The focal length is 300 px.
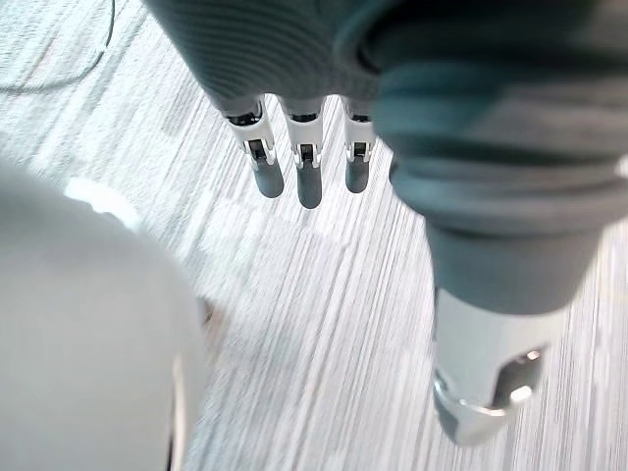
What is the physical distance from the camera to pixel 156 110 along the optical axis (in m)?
0.522

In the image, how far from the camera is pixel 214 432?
48.9cm

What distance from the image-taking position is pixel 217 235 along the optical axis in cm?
53.5

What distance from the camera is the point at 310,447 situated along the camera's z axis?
21.61 inches

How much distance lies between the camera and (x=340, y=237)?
2.088ft

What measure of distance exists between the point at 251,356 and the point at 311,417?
0.546ft

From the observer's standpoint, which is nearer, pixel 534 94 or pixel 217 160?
pixel 534 94

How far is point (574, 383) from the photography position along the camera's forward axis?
91.1cm

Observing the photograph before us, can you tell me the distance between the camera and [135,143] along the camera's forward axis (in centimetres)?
50.2

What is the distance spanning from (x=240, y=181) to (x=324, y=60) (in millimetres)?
533

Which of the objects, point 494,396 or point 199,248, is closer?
point 494,396

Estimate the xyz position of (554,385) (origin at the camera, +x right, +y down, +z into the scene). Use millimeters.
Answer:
(685, 415, 869)

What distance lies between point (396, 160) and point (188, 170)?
1.793 feet

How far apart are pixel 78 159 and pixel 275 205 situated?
0.322 metres

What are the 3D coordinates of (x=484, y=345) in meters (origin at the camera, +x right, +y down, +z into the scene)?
(0.036, 0.022, 0.065)

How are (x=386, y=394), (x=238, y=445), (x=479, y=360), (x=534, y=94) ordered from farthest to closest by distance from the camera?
(x=386, y=394) → (x=238, y=445) → (x=479, y=360) → (x=534, y=94)

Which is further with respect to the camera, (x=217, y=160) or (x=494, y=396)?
(x=217, y=160)

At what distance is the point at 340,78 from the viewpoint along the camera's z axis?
0.066 meters

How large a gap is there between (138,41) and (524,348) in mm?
708

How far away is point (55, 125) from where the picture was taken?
0.464 m

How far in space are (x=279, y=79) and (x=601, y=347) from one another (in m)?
1.387

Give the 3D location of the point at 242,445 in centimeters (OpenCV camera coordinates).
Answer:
(-13.5, 34.3, 50.4)

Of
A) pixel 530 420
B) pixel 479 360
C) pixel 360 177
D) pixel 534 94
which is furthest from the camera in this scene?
pixel 530 420
